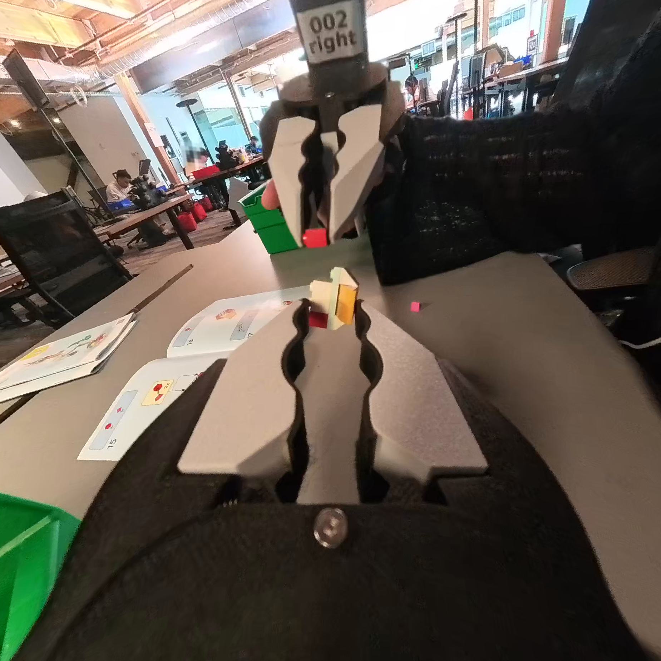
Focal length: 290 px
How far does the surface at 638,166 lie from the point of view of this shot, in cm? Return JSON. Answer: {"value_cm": 21.4}
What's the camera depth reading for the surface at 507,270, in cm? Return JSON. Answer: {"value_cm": 29.3}
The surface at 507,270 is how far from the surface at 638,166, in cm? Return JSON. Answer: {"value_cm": 11.3}
